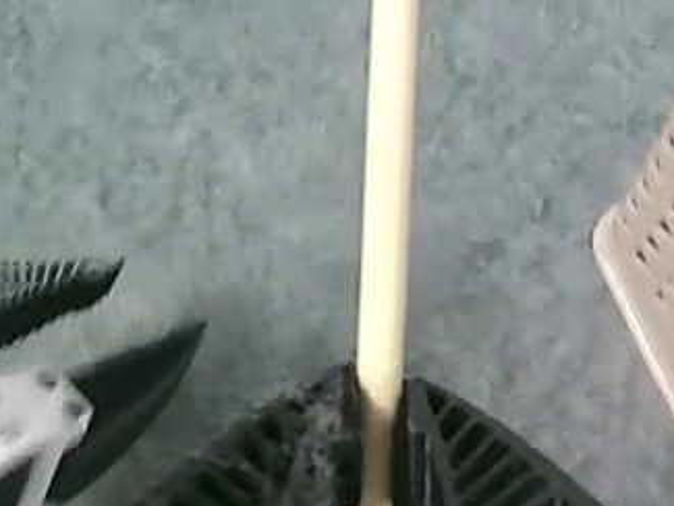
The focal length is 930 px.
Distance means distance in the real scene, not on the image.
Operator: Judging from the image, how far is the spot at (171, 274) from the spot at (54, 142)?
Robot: 0.072 m
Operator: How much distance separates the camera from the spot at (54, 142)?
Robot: 0.377 m
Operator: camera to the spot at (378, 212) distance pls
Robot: 0.131 m
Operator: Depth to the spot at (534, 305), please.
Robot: 0.347 m
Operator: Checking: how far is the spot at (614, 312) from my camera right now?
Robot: 0.344 m
